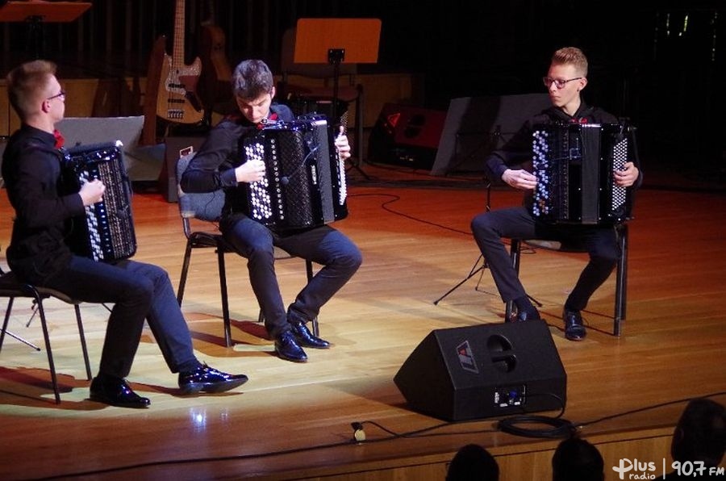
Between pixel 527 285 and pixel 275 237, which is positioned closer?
pixel 275 237

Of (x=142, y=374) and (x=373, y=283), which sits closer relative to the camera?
(x=142, y=374)

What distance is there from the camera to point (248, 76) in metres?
9.21

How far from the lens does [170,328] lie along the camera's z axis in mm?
8422

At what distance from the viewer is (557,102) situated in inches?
399

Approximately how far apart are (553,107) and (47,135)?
3.07 m

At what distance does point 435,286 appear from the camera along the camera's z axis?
1151 centimetres

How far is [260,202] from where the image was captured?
31.0 ft

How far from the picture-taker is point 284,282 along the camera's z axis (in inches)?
454

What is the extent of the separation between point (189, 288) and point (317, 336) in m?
1.68

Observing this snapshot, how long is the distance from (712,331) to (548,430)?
278cm

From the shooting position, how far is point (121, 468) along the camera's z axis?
279 inches

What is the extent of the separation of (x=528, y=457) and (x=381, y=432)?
1.91 ft

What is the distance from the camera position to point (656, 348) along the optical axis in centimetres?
972

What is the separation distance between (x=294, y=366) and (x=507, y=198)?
6885mm

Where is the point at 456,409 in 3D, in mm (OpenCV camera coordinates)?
(331, 601, 7893)

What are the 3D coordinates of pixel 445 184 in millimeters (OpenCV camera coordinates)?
(624, -423, 16760)

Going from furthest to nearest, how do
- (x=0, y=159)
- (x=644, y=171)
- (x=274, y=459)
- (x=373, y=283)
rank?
(x=644, y=171) > (x=0, y=159) > (x=373, y=283) > (x=274, y=459)

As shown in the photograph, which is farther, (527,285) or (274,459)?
(527,285)

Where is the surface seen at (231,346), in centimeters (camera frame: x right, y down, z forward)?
(-57, 46, 962)

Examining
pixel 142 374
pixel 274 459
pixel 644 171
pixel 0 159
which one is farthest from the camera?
pixel 644 171

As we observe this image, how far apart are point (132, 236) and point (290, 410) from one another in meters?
0.91

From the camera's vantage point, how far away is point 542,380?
321 inches
